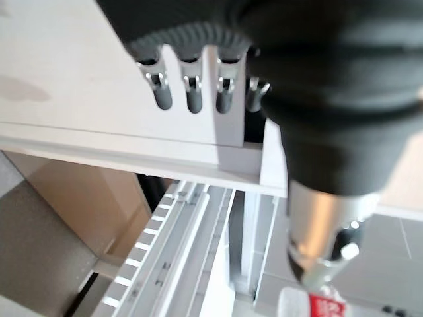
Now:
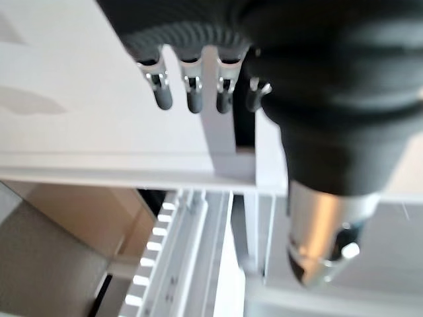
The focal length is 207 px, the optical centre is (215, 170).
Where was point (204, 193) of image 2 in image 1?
[206, 188]
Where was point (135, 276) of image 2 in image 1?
[127, 259]
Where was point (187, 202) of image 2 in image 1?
[187, 197]
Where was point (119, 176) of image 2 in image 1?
[127, 161]
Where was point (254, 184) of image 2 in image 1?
[257, 182]
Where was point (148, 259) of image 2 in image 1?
[142, 243]
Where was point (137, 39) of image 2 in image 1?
on the gripper
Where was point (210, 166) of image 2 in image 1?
[215, 160]
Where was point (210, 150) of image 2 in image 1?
[218, 142]
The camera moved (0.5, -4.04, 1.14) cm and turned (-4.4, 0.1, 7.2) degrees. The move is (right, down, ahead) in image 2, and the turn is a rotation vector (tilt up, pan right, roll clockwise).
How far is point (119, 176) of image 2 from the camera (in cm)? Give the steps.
Same point in image 1: (127, 161)
Lens distortion: small
With the camera's turn undone = (127, 161) rotated by (4.4, -0.1, -7.2) degrees = (125, 156)
Parallax in y = 156 - 176 = -20 px
Pixels from centre = 156 - 170 = -14 px
Depth = (focal length * move down - pixels from centre * move ahead) / parallax = (207 * (-4.04) - (-14) * 1.14) / (-20) = (-836.28 - (-15.96)) / (-20) = -820.32 / (-20) = 41.0 cm
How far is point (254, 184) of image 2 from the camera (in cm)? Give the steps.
Same point in image 1: (257, 182)
Lens distortion: small
With the camera's turn undone = (257, 182) rotated by (4.4, -0.1, -7.2) degrees = (257, 161)
Parallax in y = 161 - 184 = -23 px
Pixels from centre = 161 - 170 = -9 px
Depth = (focal length * move down - pixels from centre * move ahead) / parallax = (207 * (-4.04) - (-9) * 1.14) / (-23) = (-836.28 - (-10.26)) / (-23) = -826.02 / (-23) = 35.9 cm
